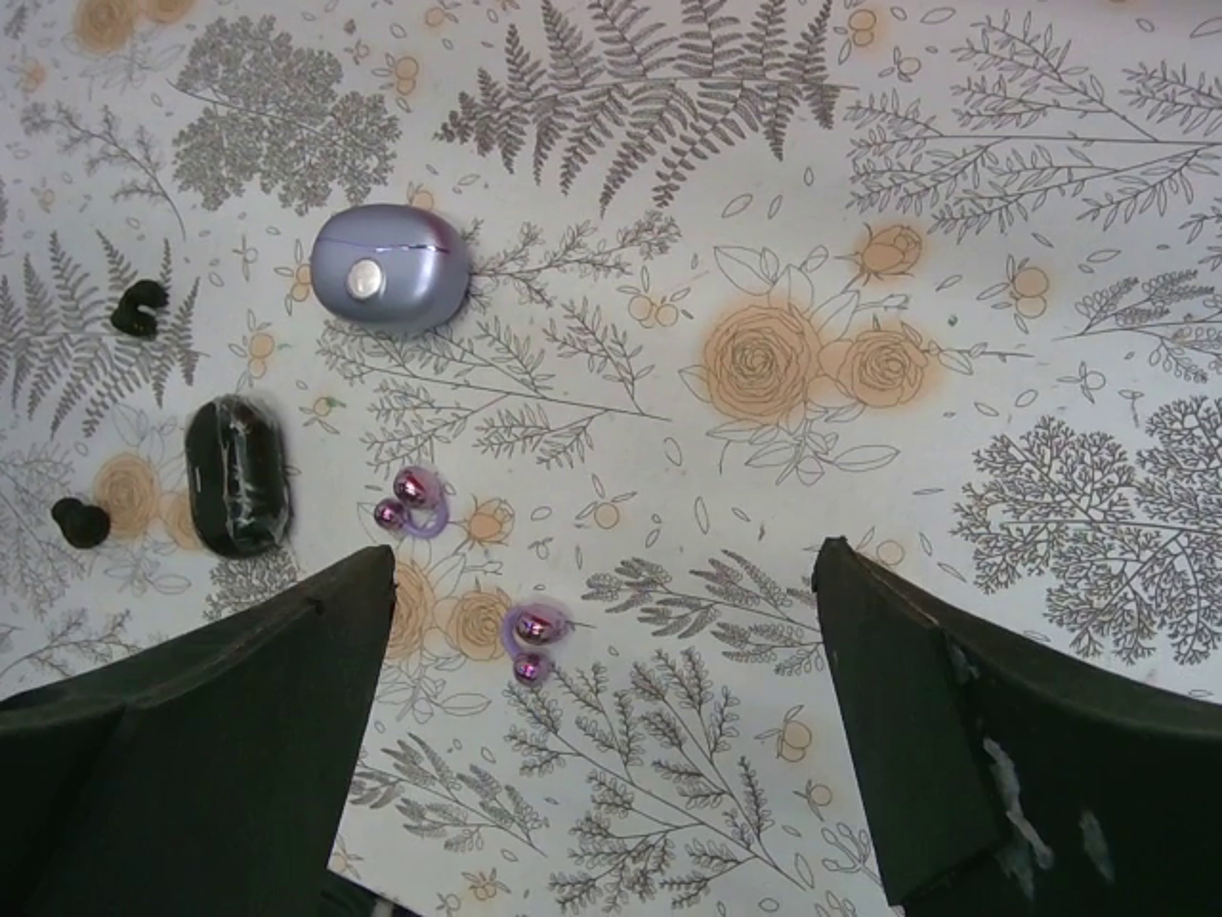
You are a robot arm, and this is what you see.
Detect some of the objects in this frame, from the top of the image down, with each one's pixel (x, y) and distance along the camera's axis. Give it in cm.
small black object: [130, 318]; 33.2 cm
purple bead hair tie: [415, 488]; 28.3 cm
small black object: [239, 495]; 29.4 cm
small black object: [83, 526]; 33.3 cm
purple bead hair tie: [539, 623]; 26.4 cm

